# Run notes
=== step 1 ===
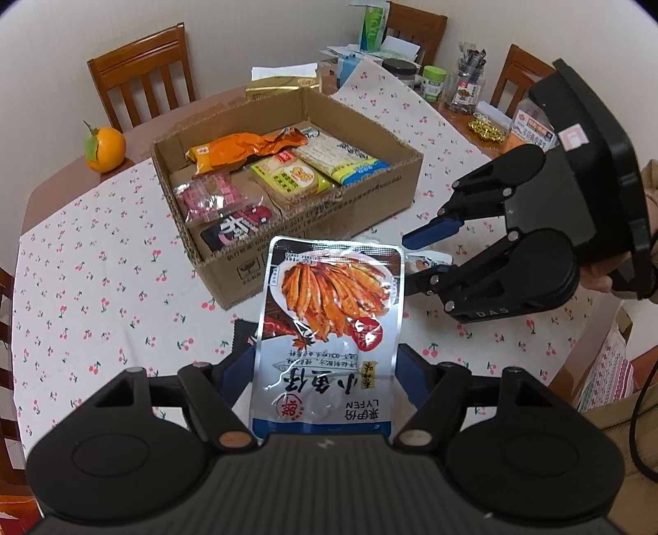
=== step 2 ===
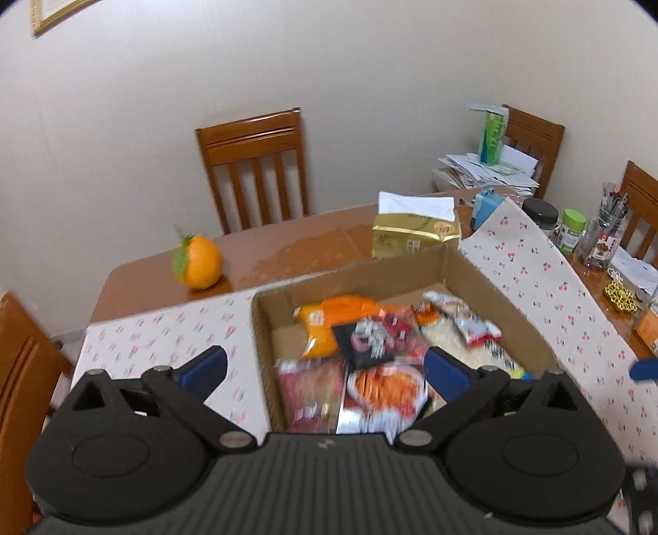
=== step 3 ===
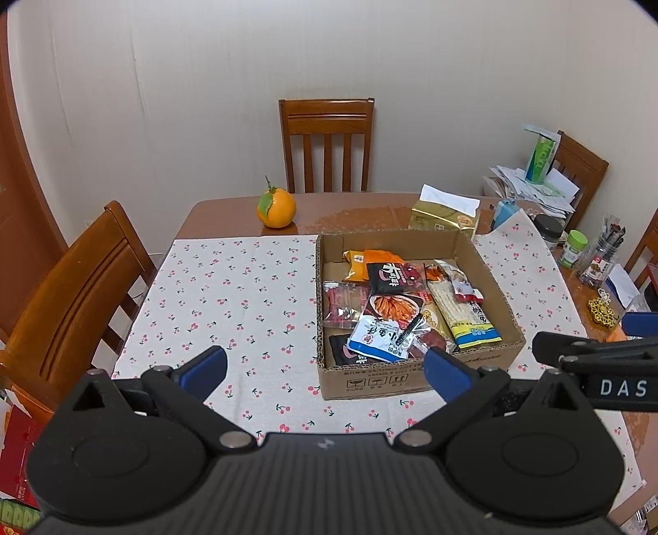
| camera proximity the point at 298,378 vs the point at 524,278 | point at 298,378 |
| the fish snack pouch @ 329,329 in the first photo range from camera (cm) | 15 |
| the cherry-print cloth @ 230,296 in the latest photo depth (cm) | 48 |
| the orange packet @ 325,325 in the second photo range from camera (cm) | 32 |
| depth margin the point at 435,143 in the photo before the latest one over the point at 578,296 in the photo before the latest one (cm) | 89 |
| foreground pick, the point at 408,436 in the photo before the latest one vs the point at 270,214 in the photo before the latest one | point at 408,436 in the photo before the latest one |
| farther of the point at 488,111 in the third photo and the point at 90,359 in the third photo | point at 488,111 in the third photo |
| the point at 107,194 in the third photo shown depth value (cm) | 134 |
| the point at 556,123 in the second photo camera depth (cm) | 90 |
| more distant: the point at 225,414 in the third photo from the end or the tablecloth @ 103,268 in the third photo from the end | tablecloth @ 103,268 in the third photo from the end |
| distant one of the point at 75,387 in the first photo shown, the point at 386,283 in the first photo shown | point at 75,387 in the first photo shown |
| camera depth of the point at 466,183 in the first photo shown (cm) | 21 |
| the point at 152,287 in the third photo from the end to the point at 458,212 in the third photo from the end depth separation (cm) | 8 |
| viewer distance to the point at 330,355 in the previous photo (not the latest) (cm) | 30 |
